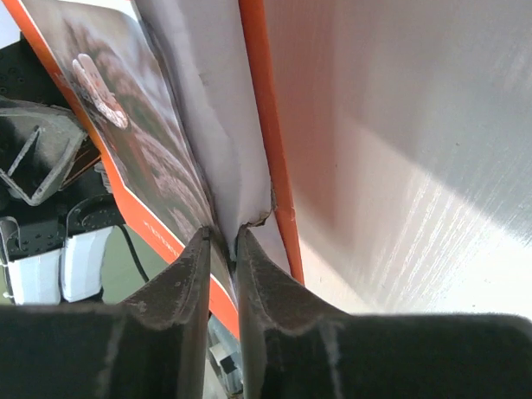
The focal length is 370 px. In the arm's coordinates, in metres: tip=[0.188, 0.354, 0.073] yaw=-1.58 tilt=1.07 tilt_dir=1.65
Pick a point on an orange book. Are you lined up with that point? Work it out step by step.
Orange book: pixel (164, 83)
Where the gripper would land if lowered vertically: (269, 211)
Error right in the picture ≈ -0.031 m
Error up in the picture ≈ 0.055 m
Picture right, in the arm's axes = (cos(yaw), sin(yaw)) = (cos(-1.58), sin(-1.58)) = (-0.009, -1.000)
Picture up, in the arm's axes = (-sin(yaw), cos(yaw)) = (1.000, -0.009)
Move = error right · picture right + error up · picture up = -0.031 · (-0.009, -1.000) + 0.055 · (1.000, -0.009) = (0.055, 0.031) m
Target = tip + move = (0.188, 0.354) + (0.055, 0.031) = (0.243, 0.385) m
Length of the move = √(0.055² + 0.031²) = 0.063 m
Lined up (within 0.02 m)? 0.063 ≥ 0.02, so no
